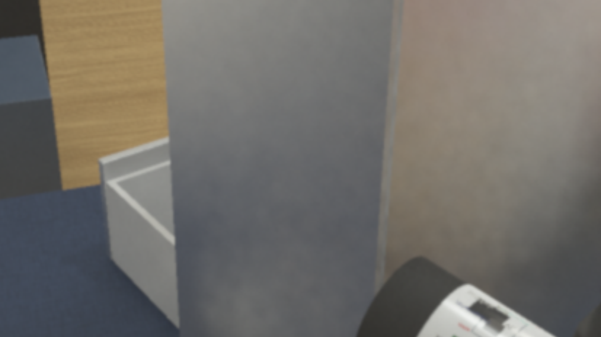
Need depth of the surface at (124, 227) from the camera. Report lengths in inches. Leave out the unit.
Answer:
45.7
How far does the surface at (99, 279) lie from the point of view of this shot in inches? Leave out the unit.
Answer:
47.7
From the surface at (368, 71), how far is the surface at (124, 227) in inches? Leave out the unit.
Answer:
23.2
